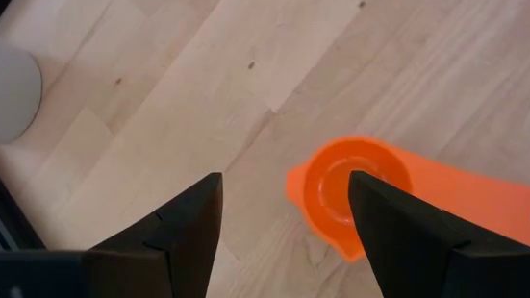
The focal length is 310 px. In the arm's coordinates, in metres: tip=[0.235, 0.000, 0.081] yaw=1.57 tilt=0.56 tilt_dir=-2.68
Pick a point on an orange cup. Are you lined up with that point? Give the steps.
Orange cup: pixel (511, 209)
Spot straight below the gripper: (308, 186)
Gap right in the picture ≈ 0.099 m
Gap up in the picture ≈ -0.011 m
Picture right, in the arm's axes = (cos(yaw), sin(yaw)) = (cos(1.57), sin(1.57)) = (0.001, 1.000)
Picture up, in the arm's axes = (-sin(yaw), cos(yaw)) = (-1.000, 0.001)
Move = gap right × picture right + gap up × picture up = 0.099 × (0.001, 1.000) + (-0.011) × (-1.000, 0.001) = (0.011, 0.099) m
Target = tip + move = (0.235, 0.000) + (0.011, 0.099) = (0.246, 0.099) m
Distance to move = √(0.011² + 0.099²) = 0.100 m
Lined up (within 0.02 m)? 0.100 ≥ 0.02, so no
